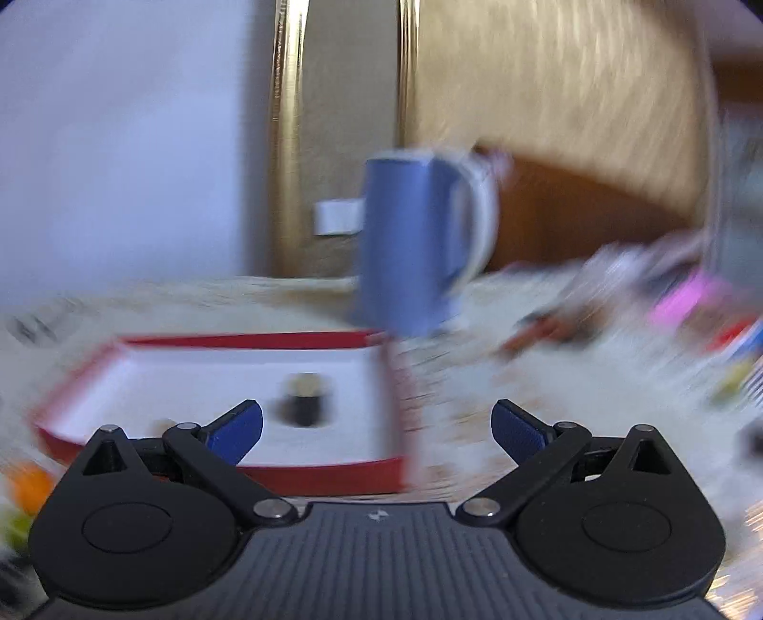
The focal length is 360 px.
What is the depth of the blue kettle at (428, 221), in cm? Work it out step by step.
Real size ≈ 22.8 cm
Edges: (422, 336), (432, 152)
Size in the image = sqrt((432 - 422)^2 + (336 - 152)^2) = 184 px
Depth = focal length * real size / size in the image = 360 * 22.8 / 184 = 44.6 cm
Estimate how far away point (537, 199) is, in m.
1.080
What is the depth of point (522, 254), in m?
1.073
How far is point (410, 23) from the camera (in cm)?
78.8
